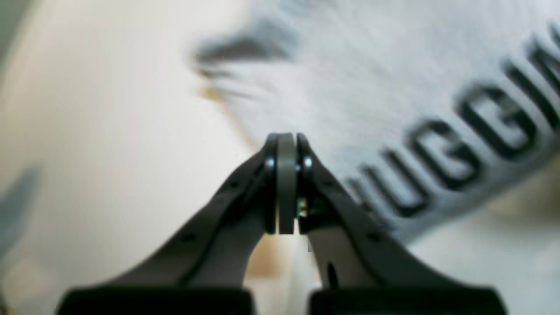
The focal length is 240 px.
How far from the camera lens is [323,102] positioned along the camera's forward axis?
6.76 inches

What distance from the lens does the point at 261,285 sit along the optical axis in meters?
0.180

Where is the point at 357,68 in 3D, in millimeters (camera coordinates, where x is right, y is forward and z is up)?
(50, 163, 63)

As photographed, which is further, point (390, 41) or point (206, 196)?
point (206, 196)

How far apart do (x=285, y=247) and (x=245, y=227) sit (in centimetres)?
10.0

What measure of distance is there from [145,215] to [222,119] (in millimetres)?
132

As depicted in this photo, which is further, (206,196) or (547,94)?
(206,196)

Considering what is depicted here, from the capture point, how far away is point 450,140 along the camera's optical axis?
136mm

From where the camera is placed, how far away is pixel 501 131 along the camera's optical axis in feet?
0.415

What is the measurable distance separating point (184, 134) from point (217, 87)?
56mm

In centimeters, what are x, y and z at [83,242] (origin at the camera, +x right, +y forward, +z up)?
(-24.3, 28.3, -9.9)

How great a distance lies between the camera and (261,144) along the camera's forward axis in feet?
0.629

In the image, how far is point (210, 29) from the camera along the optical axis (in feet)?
0.734

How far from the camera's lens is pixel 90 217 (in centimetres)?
28.2

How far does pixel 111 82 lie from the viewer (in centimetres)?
28.8

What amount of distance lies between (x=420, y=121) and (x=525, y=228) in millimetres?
75

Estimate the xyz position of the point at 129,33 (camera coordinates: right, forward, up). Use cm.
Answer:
(-18.4, 27.9, 15.1)

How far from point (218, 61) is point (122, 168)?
0.165 m

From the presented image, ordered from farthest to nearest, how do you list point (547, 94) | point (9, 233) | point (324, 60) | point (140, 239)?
point (9, 233), point (140, 239), point (324, 60), point (547, 94)

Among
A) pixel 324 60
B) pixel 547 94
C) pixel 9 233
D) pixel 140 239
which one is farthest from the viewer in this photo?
pixel 9 233

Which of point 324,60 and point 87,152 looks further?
point 87,152

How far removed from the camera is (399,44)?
0.500 feet

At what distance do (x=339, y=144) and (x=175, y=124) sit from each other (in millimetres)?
163
